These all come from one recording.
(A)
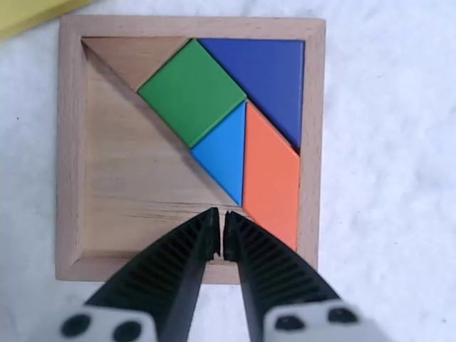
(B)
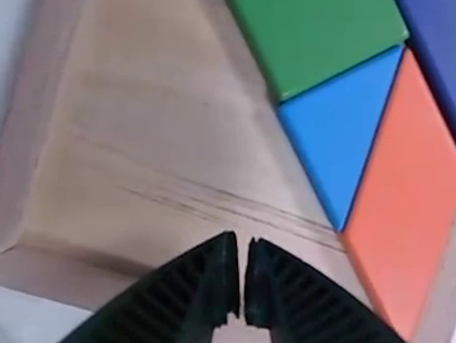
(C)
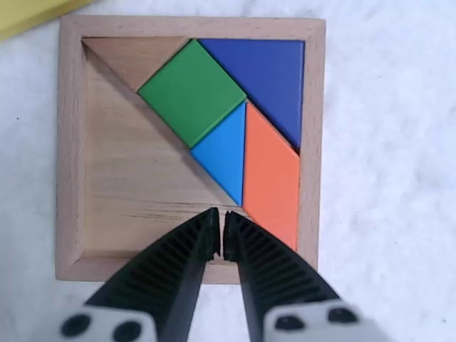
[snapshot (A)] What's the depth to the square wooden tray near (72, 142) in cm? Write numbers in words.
Fifteen centimetres.
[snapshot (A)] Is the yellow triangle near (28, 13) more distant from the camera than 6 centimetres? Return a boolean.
True
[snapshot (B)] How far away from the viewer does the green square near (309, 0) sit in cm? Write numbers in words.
Thirteen centimetres.
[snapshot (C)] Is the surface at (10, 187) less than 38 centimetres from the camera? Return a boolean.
True
